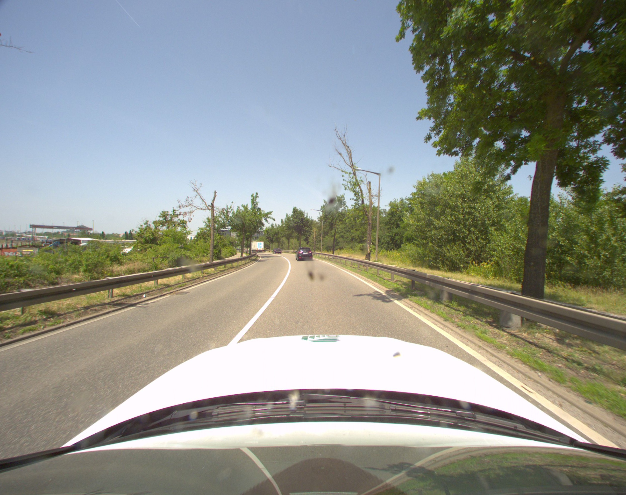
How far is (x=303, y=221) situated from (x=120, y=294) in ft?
141

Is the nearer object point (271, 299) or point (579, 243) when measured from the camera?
point (271, 299)

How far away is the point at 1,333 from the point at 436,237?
60.3 ft

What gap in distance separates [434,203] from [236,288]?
13511 mm

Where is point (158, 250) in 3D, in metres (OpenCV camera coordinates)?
(-12.23, 0.33, 18.01)

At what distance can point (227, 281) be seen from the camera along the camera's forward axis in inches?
457

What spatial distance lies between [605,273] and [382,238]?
3282 centimetres

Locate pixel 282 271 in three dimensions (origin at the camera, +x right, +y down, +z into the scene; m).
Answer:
(-2.35, 1.70, 16.00)

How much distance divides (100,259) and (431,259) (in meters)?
18.4

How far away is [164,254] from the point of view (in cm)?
1778

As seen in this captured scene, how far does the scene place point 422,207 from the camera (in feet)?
54.9

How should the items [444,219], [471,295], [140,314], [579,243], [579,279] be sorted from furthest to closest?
[444,219] → [579,279] → [579,243] → [140,314] → [471,295]

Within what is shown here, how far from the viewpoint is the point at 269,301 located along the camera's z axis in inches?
272

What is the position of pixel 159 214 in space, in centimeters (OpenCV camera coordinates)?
(-2046, -402, 3028)

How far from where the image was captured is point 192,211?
16.0m

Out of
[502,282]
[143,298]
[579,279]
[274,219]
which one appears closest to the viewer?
[143,298]

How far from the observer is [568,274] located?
9550mm

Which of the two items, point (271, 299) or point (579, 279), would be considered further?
point (579, 279)

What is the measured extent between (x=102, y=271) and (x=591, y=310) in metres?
17.2

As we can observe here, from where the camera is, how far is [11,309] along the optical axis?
429cm

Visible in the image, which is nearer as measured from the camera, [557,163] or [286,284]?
[557,163]

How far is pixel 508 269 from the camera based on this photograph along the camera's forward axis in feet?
35.0

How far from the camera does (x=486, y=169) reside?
494 centimetres
